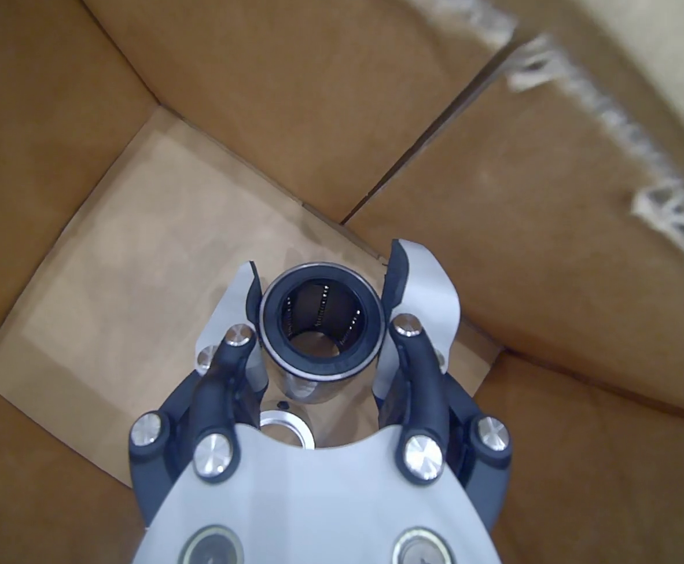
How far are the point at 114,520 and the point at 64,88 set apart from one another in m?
0.23

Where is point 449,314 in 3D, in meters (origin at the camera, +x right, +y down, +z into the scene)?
(0.037, 0.011, 0.098)

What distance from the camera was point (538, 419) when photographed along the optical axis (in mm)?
162

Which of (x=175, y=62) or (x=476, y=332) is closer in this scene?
(x=175, y=62)

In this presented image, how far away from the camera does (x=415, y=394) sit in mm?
73

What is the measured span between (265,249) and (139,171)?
0.299ft

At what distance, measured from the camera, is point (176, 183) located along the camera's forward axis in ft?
0.54

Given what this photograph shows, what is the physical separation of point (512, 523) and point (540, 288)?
13.1cm

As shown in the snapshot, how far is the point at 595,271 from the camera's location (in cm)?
6.8

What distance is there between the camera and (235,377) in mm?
76

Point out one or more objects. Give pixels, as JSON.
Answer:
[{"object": "black-and-silver cylindrical bearing", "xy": [324, 330]}, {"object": "silver ring", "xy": [284, 420]}]

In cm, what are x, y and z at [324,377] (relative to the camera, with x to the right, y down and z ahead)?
(-0.7, 3.3, 9.6)

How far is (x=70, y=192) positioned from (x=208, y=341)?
5.47 inches

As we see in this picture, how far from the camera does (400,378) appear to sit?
0.268 ft

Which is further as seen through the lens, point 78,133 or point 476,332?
point 476,332

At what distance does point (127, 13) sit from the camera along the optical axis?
79 millimetres

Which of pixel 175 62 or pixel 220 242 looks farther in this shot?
pixel 220 242

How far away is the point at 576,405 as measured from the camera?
14.5cm
